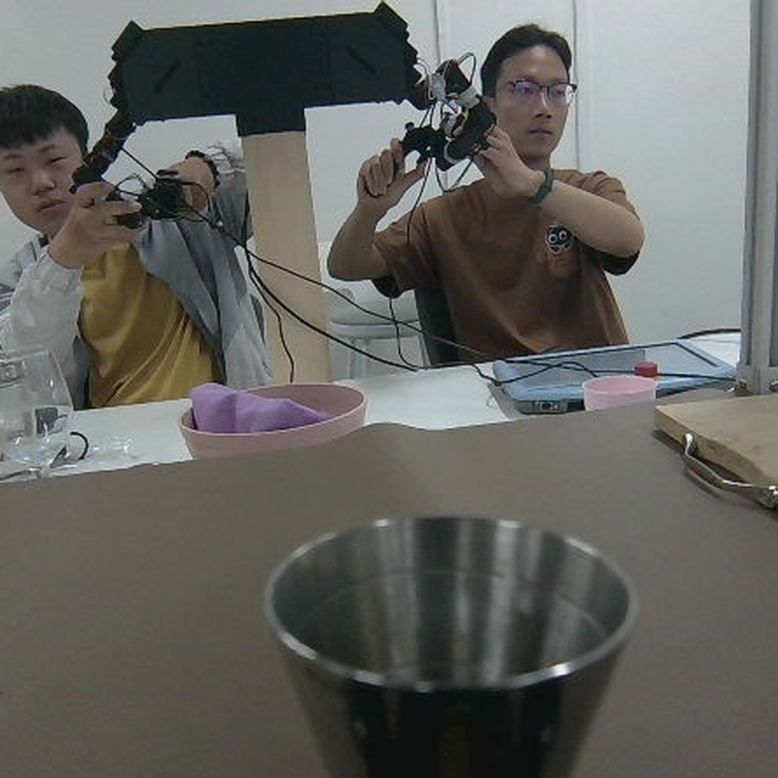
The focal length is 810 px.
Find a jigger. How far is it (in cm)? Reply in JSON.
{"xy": [450, 646], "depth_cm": 19.5}
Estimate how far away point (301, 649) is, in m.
0.156
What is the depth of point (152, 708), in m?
0.346
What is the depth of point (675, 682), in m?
0.329
